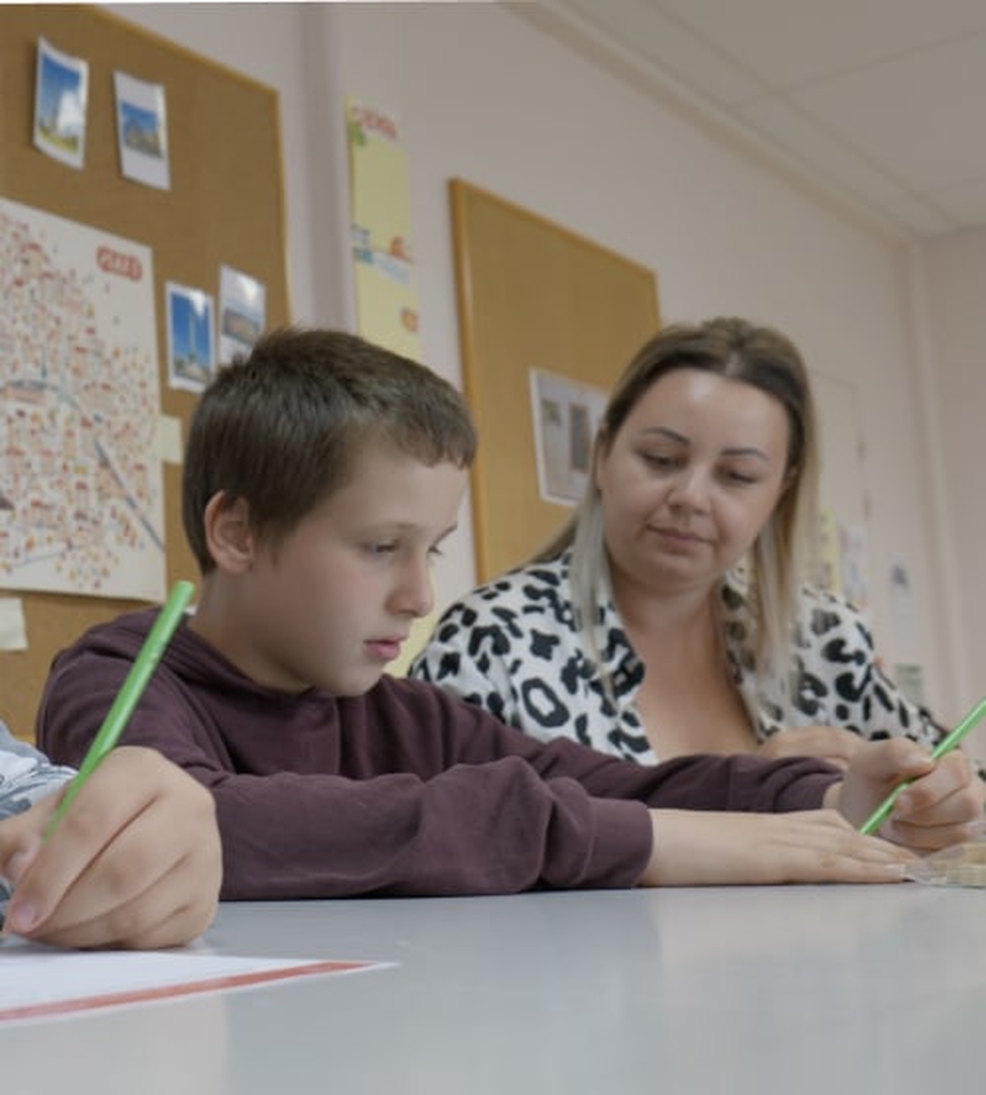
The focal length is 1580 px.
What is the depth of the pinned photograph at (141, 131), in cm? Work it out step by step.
Endpoints: (138, 78), (147, 186)
True size ≈ 16.7 cm
Size in pixels = √((147 − 138)² + (186 − 78)²) = 108 px
Distance from the camera = focal length × true size / size in pixels = 1580 × 16.7 / 108 = 244.3 cm
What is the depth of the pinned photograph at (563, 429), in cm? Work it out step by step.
Endpoints: (573, 379), (544, 500)
True size ≈ 27.2 cm
Size in pixels = √((573 − 544)² + (500 − 379)²) = 124 px
Distance from the camera = focal length × true size / size in pixels = 1580 × 27.2 / 124 = 346.6 cm
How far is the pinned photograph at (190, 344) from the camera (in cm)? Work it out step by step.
Endpoints: (190, 288), (190, 392)
True size ≈ 16.4 cm
Size in pixels = 392 − 288 = 104 px
Distance from the camera = focal length × true size / size in pixels = 1580 × 16.4 / 104 = 249.2 cm
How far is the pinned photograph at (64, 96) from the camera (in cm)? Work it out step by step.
Endpoints: (40, 38), (79, 169)
True size ≈ 19.9 cm
Size in pixels = √((79 − 40)² + (169 − 38)²) = 137 px
Distance from the camera = focal length × true size / size in pixels = 1580 × 19.9 / 137 = 229.5 cm
